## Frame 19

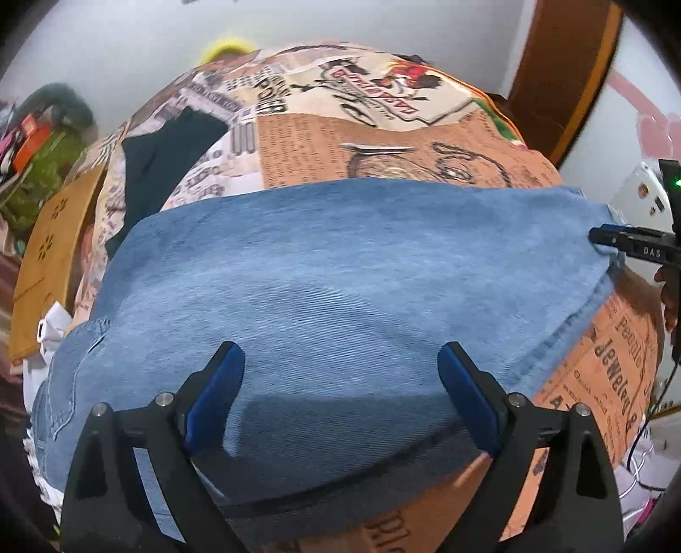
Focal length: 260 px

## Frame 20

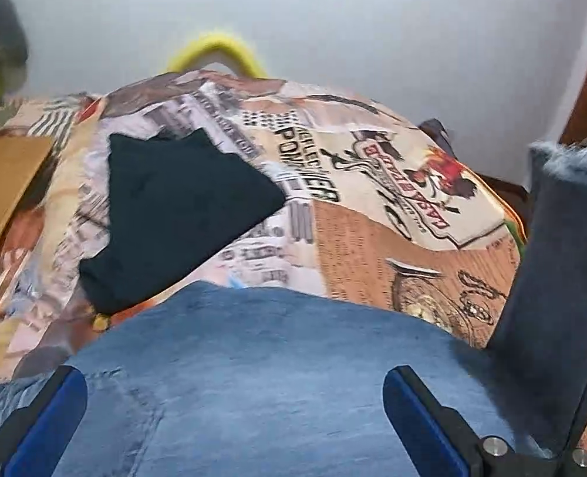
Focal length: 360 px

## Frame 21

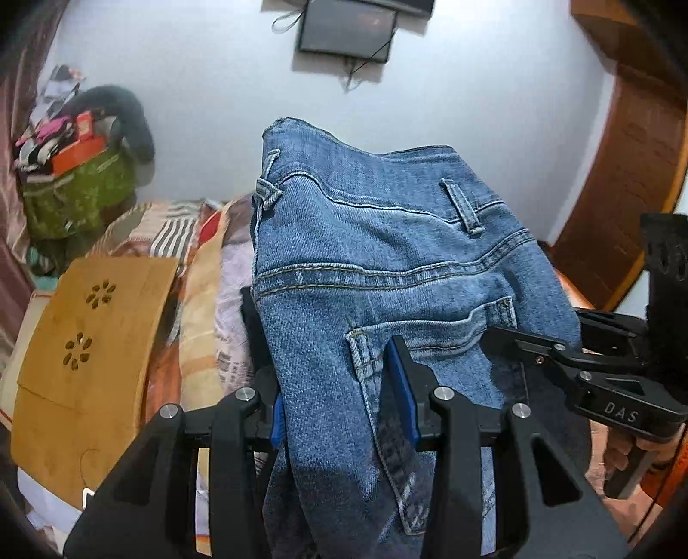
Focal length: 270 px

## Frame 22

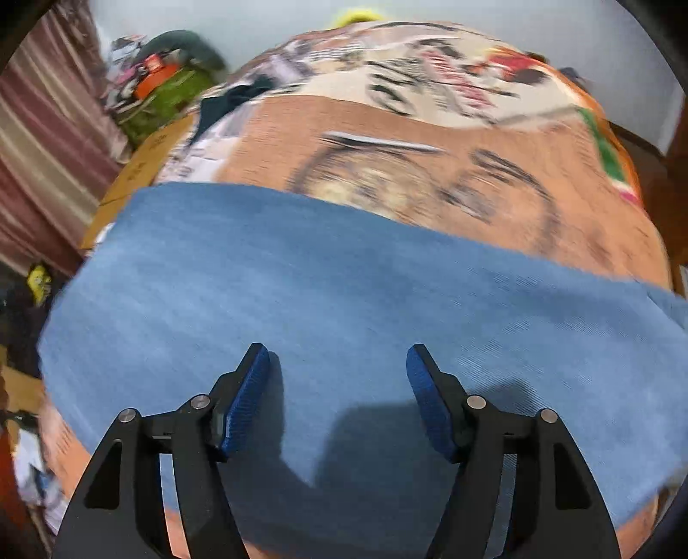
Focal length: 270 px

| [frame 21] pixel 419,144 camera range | 125.2 cm |
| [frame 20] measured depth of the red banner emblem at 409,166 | 71.7 cm |
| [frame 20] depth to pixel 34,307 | 32.0 cm |
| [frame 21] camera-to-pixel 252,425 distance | 6.9 cm |
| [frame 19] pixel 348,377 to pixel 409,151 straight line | 33.4 cm |
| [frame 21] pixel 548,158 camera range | 136.8 cm |
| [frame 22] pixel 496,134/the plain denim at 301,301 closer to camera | the plain denim at 301,301 |
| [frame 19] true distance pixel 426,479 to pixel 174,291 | 18.3 cm |
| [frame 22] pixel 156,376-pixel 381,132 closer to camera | pixel 156,376 |
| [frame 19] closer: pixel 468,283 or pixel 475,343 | pixel 475,343 |
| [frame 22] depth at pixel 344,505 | 7.7 cm |
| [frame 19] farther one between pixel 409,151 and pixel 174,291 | pixel 409,151 |
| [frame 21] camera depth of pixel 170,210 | 62.3 cm |
